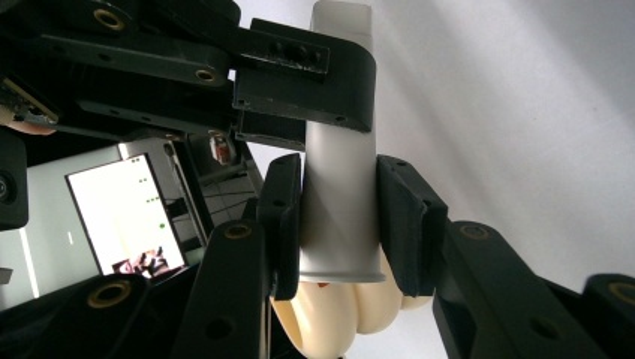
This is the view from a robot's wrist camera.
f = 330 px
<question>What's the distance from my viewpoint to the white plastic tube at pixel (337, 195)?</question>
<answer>Roughly 4 inches from the viewpoint.</answer>
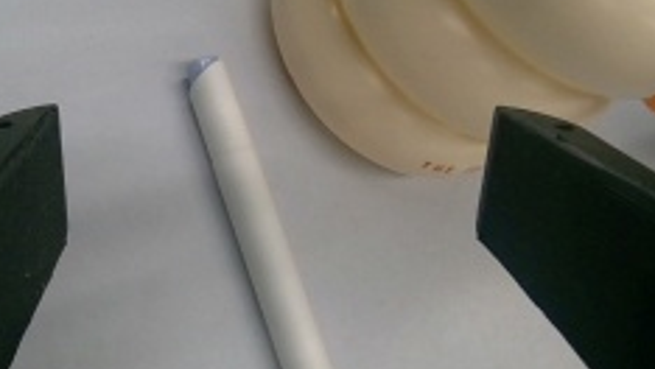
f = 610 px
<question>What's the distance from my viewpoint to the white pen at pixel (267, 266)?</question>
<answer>Roughly 6 inches from the viewpoint.</answer>
